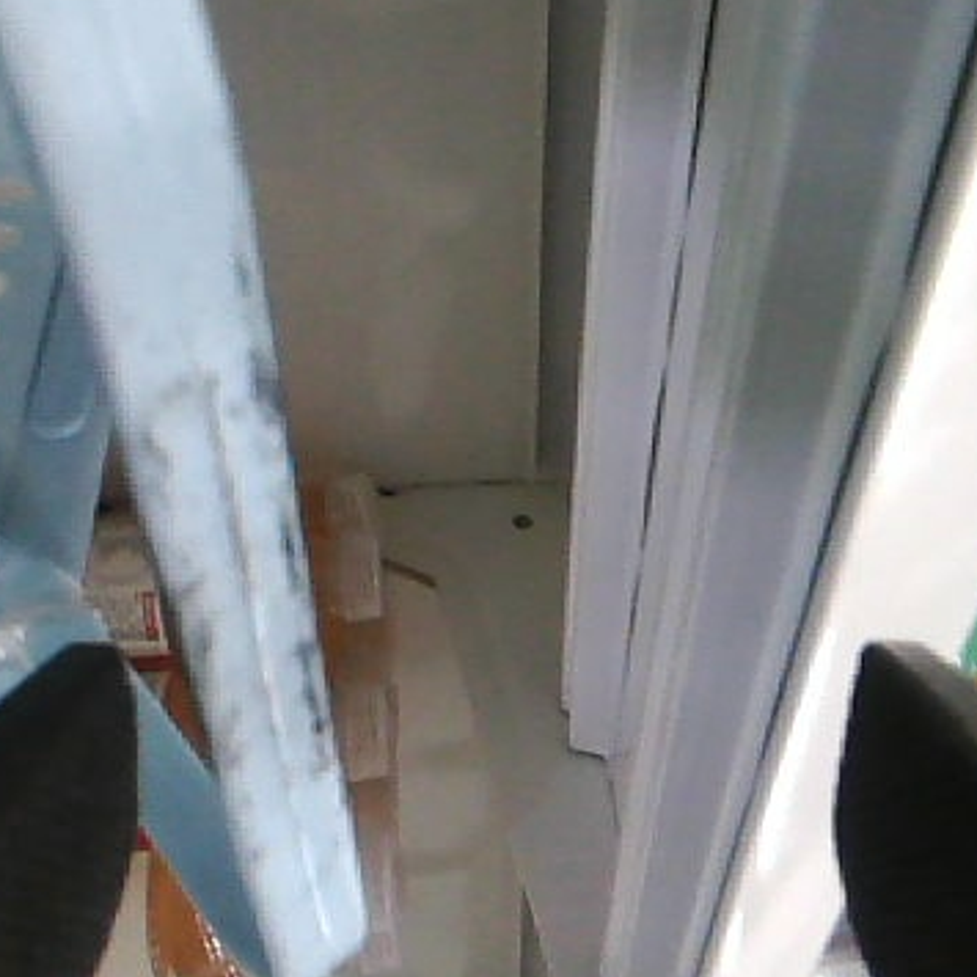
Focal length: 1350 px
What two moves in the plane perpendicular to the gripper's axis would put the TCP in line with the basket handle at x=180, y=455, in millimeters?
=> It's 28mm left and 24mm up in the gripper's frame.
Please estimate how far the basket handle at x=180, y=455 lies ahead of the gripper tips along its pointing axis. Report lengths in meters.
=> Close to 0.010m.
